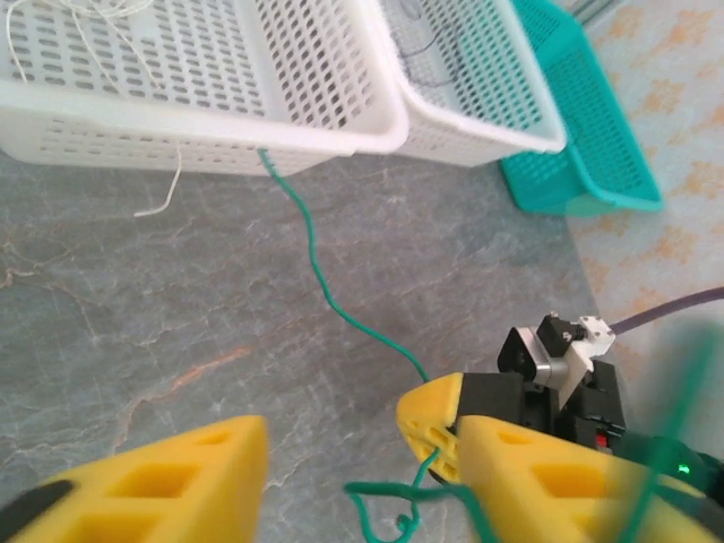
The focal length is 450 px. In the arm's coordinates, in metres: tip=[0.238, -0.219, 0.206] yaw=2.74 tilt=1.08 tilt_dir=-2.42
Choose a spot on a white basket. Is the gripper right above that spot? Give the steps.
White basket: pixel (290, 78)
Spot straight below the gripper: (134, 474)
Error right in the picture ≈ 0.051 m
Error up in the picture ≈ 0.301 m
Picture right, in the arm's axes = (cos(yaw), sin(yaw)) = (cos(2.74), sin(2.74)) = (-0.920, 0.391)
Picture up, in the arm's axes = (-sin(yaw), cos(yaw)) = (-0.391, -0.920)
Move = error right · picture right + error up · picture up = 0.051 · (-0.920, 0.391) + 0.301 · (-0.391, -0.920) = (-0.165, -0.257) m
Goal = tip + move = (0.238, -0.219) + (-0.165, -0.257) = (0.073, -0.476) m
Length of the move = √((-0.165)² + (-0.257)²) = 0.305 m
Lined up (within 0.02 m)? 0.305 ≥ 0.02, so no
